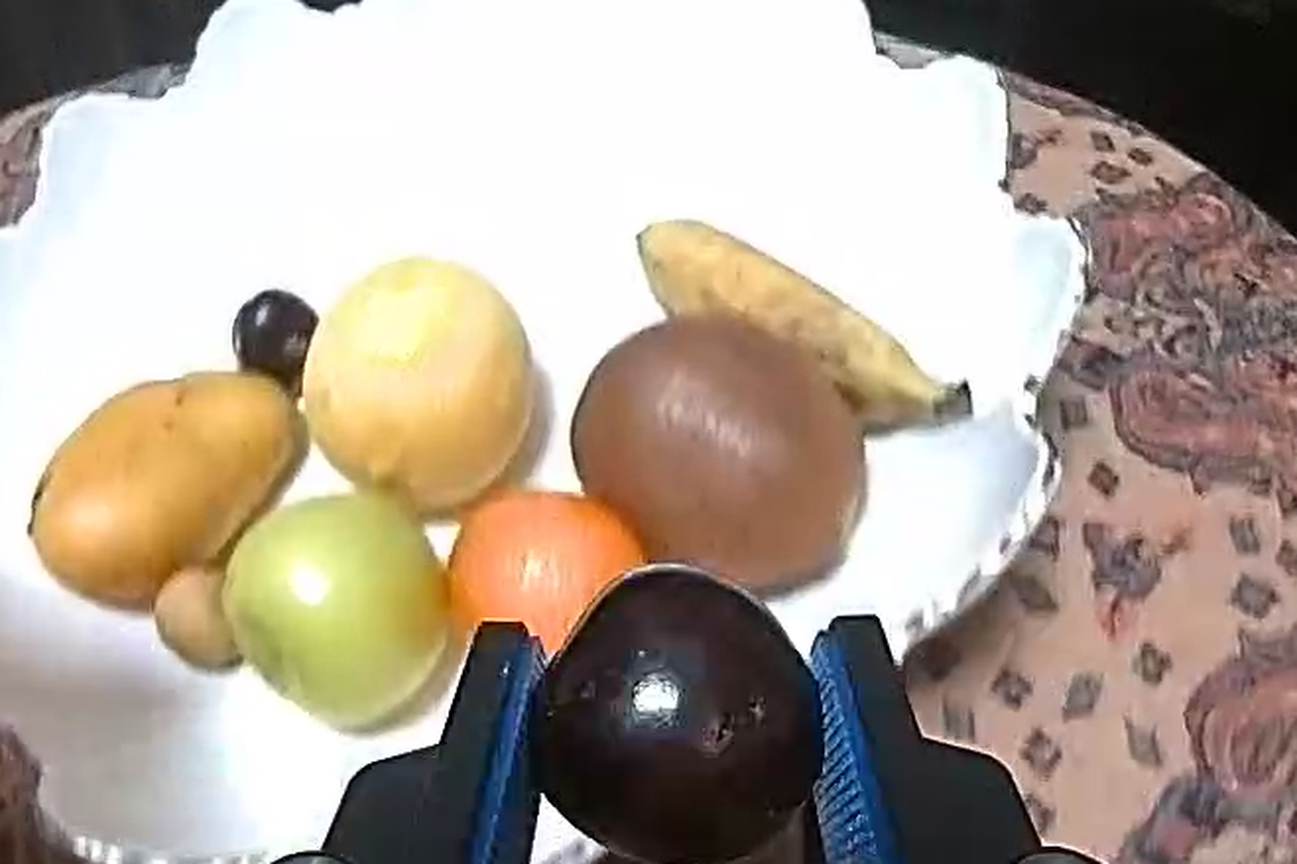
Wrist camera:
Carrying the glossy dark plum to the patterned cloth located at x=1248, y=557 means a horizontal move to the right in the frame.
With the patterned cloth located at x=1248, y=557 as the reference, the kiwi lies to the left in the picture.
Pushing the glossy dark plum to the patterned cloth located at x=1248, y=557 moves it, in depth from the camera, farther
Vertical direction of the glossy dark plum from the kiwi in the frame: down
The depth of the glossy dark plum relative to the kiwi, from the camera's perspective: closer.
